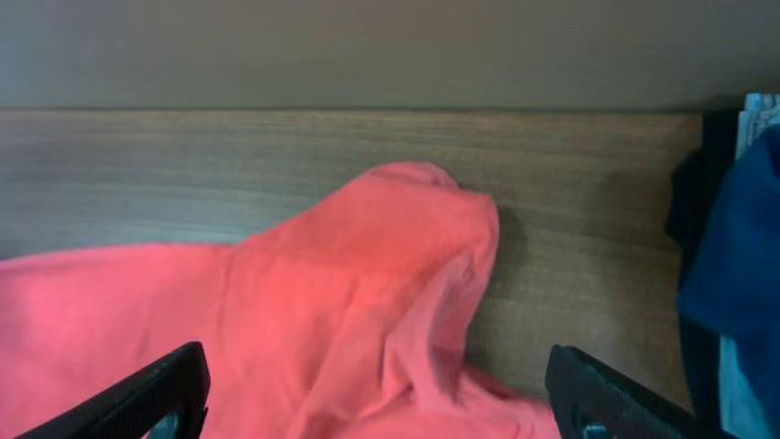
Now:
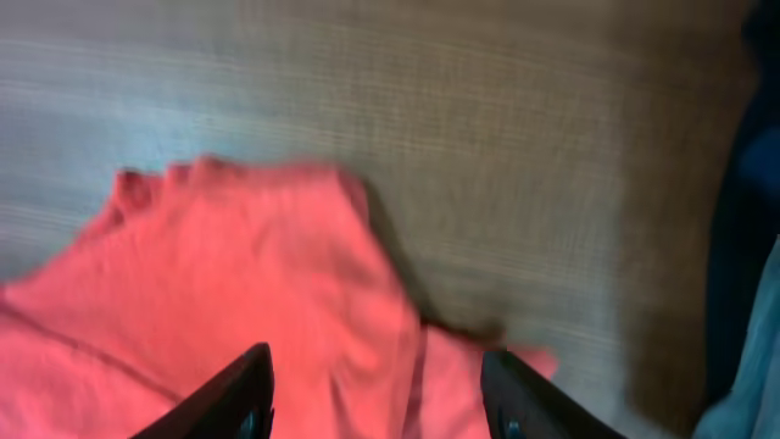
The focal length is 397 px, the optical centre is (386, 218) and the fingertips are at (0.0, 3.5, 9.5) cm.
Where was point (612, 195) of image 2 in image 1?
[609, 333]
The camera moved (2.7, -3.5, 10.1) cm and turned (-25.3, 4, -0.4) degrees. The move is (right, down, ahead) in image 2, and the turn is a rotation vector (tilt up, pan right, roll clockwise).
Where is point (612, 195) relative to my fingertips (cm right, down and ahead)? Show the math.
Match in image 1: (609, 333)
Lens distortion: small
Without the rotation = (609, 333) rotated by (25.3, -4, 0.4) degrees = (568, 155)
Shift in x = 568 - 612 = -44 px
Pixels from centre = 568 - 386 = 182 px
Depth = (focal length * move right - pixels from centre * move ahead) / shift = (397 * 2.7 - 182 * 10.1) / (-44) = (1071.9 - 1838.2) / (-44) = -766.3 / (-44) = 17.4 cm
Right of the camera = (x - centre x) * depth / focal length = (612 - 386) * 17.4 / 397 = 9.9 cm
Down from the camera = (y - centre y) * depth / focal length = (195 - 218) * 17.4 / 397 = -1.0 cm
Offset = (right, down, depth) - fingertips = (9.9, -1.0, 17.4) - (0.0, 3.5, 9.5) = (9.9, -4.5, 7.9) cm
Between the fingers? no
